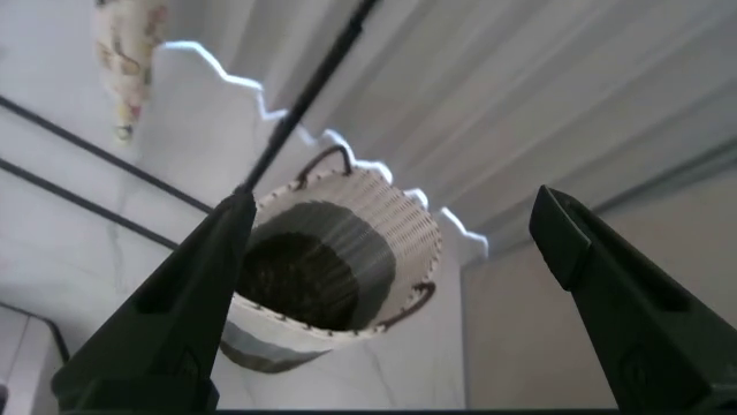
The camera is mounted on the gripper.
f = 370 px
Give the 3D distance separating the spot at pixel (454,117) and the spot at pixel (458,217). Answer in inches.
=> 21.1 inches
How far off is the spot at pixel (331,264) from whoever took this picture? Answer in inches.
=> 41.6 inches
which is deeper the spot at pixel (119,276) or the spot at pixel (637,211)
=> the spot at pixel (637,211)
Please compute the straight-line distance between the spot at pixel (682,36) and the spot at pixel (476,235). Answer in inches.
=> 40.0 inches
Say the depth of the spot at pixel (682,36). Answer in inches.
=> 39.0 inches
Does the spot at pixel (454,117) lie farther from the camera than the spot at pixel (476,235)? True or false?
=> false
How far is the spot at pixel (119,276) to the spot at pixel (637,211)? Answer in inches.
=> 58.9 inches
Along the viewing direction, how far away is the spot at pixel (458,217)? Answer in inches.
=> 65.5 inches
